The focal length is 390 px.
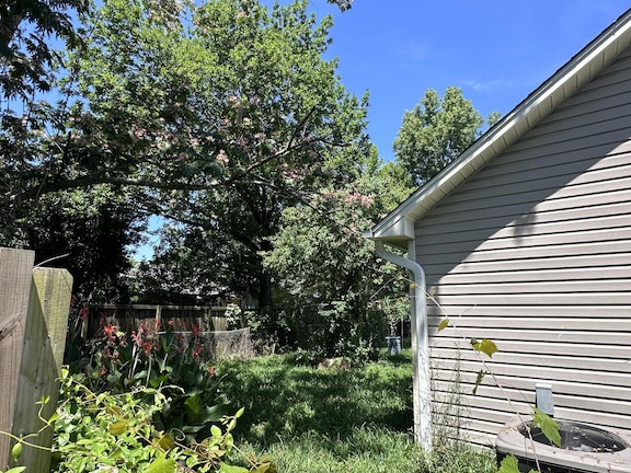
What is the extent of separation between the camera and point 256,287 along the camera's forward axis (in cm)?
1682

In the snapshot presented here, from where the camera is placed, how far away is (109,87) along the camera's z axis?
12.3 m

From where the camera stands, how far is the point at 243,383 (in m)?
7.20

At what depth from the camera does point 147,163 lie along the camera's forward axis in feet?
18.2

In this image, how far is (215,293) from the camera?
16.5 metres

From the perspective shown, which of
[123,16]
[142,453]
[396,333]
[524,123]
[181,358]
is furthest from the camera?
[396,333]

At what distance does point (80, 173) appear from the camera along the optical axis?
6250 millimetres

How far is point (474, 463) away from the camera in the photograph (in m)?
3.63

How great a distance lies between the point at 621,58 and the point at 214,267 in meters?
14.6

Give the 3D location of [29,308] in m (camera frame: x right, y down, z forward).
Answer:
(-0.79, 0.20, 1.04)

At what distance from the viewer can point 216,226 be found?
15.6 meters

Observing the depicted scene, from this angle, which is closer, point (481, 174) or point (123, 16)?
point (481, 174)

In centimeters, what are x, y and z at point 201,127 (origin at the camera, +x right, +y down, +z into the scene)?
(-177, -168, 596)

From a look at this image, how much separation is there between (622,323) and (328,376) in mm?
5747

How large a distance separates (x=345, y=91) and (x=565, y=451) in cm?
1488

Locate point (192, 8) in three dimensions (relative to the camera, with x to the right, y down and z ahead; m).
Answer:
(-1.90, -3.51, 5.97)

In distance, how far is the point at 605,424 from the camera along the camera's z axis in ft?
11.0

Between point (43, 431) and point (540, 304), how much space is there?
4040 mm

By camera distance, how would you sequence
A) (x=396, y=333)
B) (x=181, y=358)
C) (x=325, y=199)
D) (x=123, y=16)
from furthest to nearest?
(x=396, y=333)
(x=123, y=16)
(x=325, y=199)
(x=181, y=358)

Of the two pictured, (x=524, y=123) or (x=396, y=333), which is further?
(x=396, y=333)

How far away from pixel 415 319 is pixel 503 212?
1.49 m

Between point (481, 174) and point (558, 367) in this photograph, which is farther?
point (481, 174)

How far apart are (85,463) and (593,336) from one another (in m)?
3.99
